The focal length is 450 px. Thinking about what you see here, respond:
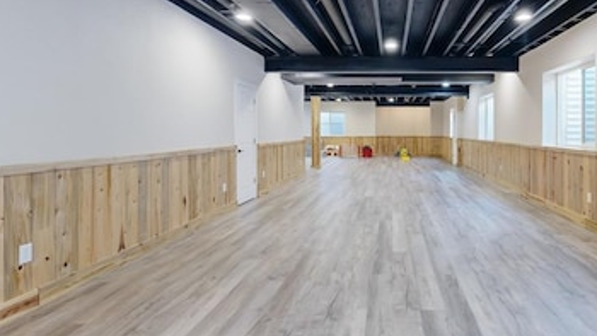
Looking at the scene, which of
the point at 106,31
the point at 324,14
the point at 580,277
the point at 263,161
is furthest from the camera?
the point at 263,161

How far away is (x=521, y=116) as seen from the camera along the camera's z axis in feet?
24.2

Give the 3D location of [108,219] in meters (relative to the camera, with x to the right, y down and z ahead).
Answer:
(-1.52, 0.41, 4.24)

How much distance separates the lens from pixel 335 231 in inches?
205

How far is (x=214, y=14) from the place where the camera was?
18.4 feet

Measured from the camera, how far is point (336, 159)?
1687 cm

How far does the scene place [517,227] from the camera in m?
4.92

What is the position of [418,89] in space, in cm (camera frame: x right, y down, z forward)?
(362, -233, 1272)

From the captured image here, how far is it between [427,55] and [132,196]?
5.19 meters

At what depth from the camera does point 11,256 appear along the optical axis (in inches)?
131

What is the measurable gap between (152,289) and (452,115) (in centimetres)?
1339

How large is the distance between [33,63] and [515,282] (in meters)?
3.72

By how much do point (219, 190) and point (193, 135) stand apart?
1.03 meters

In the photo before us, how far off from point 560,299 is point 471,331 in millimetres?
851

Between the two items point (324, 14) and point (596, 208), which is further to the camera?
point (324, 14)

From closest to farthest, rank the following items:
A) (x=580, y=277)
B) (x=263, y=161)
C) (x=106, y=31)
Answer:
(x=580, y=277) → (x=106, y=31) → (x=263, y=161)

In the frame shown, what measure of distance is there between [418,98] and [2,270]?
14.4m

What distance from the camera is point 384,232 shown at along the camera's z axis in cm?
498

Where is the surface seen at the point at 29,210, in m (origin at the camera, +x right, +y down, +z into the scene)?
(-1.71, 0.26, 3.45)

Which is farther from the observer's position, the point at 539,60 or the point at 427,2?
the point at 539,60

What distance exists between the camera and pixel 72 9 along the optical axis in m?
3.68

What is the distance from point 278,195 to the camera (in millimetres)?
8230

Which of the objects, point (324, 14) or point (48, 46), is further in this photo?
point (324, 14)
